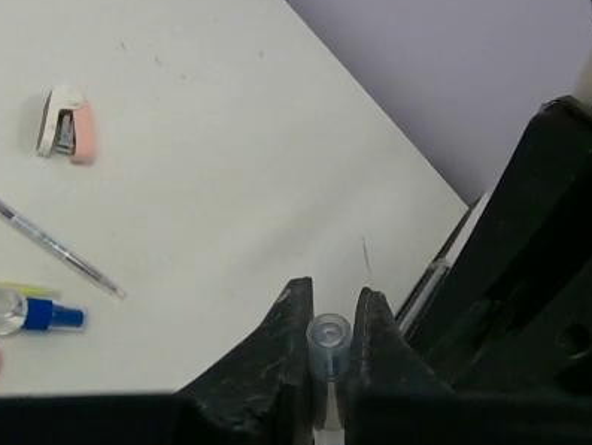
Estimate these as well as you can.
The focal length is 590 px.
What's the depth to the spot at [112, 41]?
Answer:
roughly 0.620 m
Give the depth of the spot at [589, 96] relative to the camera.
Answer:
roughly 0.157 m
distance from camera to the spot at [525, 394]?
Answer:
roughly 0.149 m
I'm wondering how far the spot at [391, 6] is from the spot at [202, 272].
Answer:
roughly 0.472 m
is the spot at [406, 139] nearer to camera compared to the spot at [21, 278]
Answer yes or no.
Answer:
no
